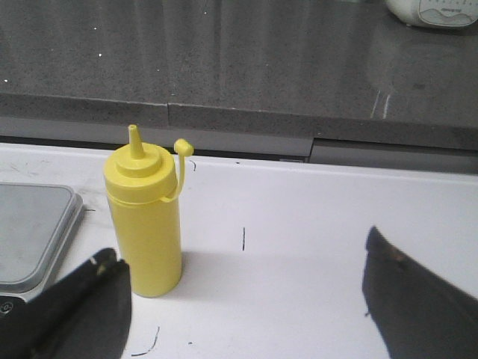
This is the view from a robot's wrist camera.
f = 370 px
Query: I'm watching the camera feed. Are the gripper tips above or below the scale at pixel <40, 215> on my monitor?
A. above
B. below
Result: B
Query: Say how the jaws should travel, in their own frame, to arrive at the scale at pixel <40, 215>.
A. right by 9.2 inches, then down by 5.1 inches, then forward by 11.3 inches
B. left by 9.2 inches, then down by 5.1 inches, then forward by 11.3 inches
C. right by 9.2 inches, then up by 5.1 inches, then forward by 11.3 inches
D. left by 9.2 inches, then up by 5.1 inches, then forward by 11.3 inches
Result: B
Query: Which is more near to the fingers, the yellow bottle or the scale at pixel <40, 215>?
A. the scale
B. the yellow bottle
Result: B
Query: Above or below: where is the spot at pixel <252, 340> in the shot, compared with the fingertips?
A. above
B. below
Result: B
